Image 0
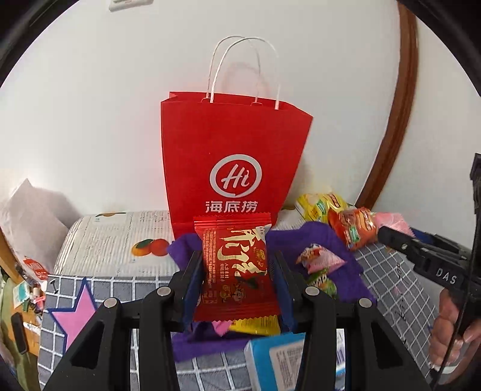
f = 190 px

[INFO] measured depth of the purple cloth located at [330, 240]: 372 mm
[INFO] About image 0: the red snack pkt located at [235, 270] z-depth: 103 mm
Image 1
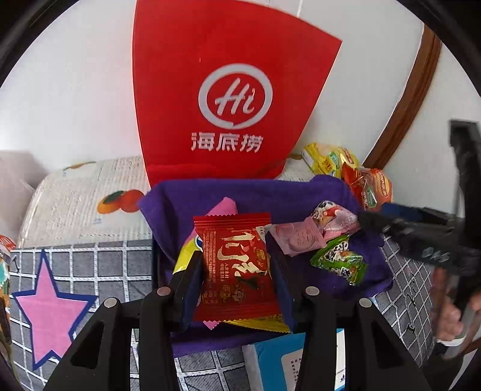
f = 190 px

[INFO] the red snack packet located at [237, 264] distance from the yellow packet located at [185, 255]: 84 mm
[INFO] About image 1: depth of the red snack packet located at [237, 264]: 104 mm
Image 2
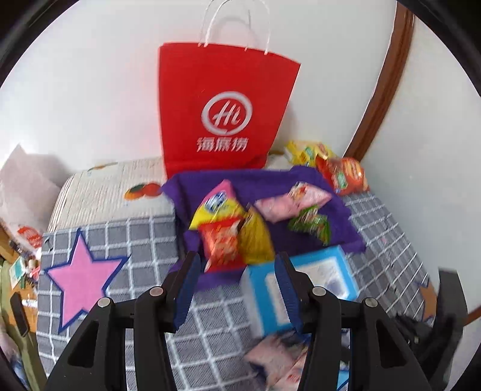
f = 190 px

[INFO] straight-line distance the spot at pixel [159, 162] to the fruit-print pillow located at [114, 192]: 133 mm
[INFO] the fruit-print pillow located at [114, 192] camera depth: 323 mm
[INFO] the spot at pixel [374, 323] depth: 47 mm
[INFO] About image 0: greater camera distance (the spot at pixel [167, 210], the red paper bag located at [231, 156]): The spot at pixel [167, 210]
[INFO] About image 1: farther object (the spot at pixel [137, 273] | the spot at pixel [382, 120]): The spot at pixel [382, 120]
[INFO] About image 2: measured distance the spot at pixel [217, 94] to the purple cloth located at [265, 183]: 207 mm
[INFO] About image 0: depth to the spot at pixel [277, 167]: 301 mm
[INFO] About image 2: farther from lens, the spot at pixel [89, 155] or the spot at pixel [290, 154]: The spot at pixel [290, 154]
